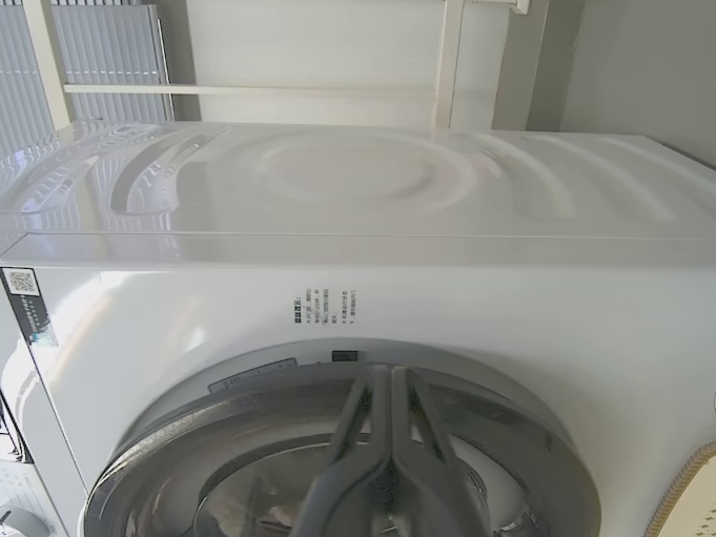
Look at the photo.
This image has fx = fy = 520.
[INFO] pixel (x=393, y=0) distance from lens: 0.983 m
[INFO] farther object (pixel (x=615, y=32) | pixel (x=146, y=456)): pixel (x=615, y=32)
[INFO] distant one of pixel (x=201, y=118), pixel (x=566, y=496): pixel (x=201, y=118)
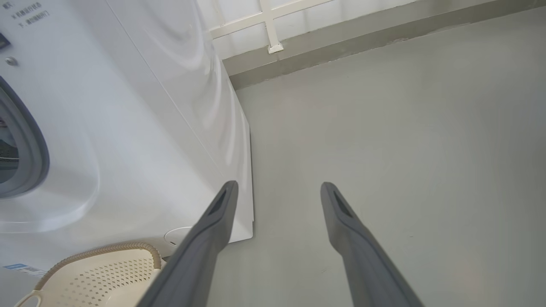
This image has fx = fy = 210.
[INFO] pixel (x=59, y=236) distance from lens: 0.346 m
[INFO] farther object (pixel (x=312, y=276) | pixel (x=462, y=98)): pixel (x=462, y=98)
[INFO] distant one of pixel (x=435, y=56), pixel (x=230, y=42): pixel (x=230, y=42)
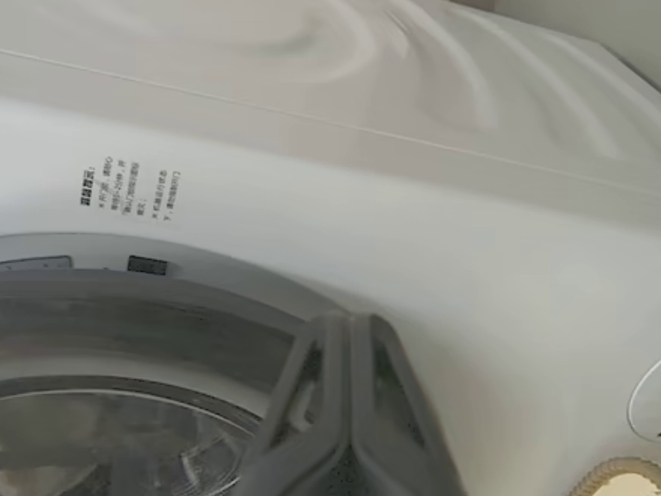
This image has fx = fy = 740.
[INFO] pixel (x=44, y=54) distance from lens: 0.353 m
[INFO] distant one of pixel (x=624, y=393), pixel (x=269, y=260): pixel (x=624, y=393)
